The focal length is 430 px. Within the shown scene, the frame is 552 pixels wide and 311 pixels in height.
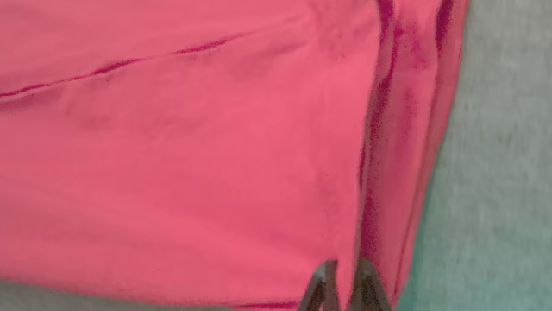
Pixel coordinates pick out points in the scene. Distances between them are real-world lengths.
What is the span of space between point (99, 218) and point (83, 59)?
73mm

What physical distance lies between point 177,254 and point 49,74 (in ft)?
0.346

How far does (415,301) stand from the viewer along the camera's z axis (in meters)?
0.108

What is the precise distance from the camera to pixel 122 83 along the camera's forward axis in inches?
7.04

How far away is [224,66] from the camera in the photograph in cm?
16.4

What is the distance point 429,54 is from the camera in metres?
0.132

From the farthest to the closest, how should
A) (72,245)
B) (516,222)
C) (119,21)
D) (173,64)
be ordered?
(119,21) → (173,64) → (72,245) → (516,222)

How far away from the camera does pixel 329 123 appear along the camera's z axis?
128mm

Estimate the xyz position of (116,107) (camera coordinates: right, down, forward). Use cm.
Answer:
(-5.9, -1.7, 17.6)

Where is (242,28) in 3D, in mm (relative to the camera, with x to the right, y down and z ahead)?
(-11, -45, 168)

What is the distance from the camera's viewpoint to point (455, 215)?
0.113 metres

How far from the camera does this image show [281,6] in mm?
169

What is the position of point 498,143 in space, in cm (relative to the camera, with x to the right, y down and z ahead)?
(6.3, -0.4, 11.7)

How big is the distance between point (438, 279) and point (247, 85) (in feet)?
0.304

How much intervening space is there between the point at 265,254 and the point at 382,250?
36 millimetres

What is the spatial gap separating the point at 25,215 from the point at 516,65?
0.175m

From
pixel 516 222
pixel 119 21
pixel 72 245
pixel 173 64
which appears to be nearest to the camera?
pixel 516 222

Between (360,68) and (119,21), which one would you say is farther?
(119,21)

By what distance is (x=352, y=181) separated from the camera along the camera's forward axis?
0.379ft

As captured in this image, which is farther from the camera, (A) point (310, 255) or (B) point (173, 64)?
(B) point (173, 64)

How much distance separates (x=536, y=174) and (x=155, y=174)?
0.399 ft

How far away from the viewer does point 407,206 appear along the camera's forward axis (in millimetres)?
116

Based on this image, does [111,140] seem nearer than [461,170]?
No
